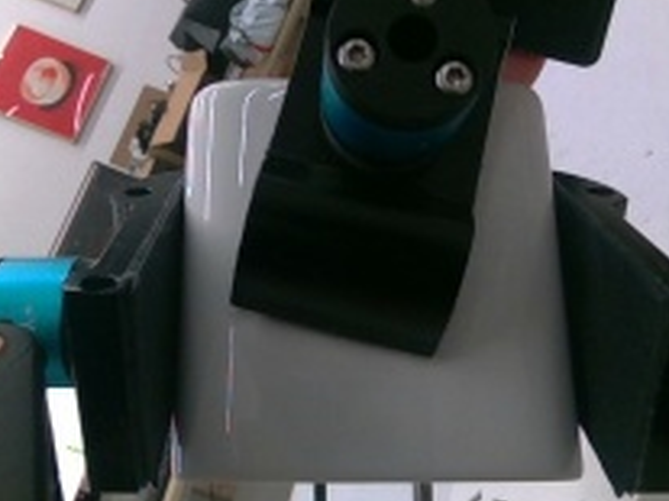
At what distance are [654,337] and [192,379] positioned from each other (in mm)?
46

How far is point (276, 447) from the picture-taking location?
74 millimetres

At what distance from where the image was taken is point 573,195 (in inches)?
3.22

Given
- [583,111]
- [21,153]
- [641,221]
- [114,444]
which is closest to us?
[114,444]

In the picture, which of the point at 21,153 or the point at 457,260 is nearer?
the point at 457,260

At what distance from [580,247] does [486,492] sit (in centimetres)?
15.8

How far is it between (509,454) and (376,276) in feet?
0.079

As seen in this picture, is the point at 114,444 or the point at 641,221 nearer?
the point at 114,444

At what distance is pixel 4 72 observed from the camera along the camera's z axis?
3.371 metres

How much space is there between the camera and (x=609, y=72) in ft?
0.986

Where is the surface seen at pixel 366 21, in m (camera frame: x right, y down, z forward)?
(0.004, -0.028, 0.085)

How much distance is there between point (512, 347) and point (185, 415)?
0.119 ft

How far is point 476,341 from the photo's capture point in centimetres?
7.8

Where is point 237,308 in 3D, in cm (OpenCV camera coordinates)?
(-1.1, 0.6, 7.7)

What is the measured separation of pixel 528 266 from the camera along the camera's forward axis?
0.081 meters

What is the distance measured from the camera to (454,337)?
0.078 metres

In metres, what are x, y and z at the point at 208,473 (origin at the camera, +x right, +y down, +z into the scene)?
(-0.013, 0.024, 0.075)

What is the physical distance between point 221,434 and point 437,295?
0.027 meters

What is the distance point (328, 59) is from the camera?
0.087 metres

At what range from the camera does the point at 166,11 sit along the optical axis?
3.693m

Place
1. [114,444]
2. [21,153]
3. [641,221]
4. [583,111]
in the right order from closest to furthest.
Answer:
[114,444] → [641,221] → [583,111] → [21,153]

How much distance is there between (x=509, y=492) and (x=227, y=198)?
0.520 feet

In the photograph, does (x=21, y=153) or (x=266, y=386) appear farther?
(x=21, y=153)
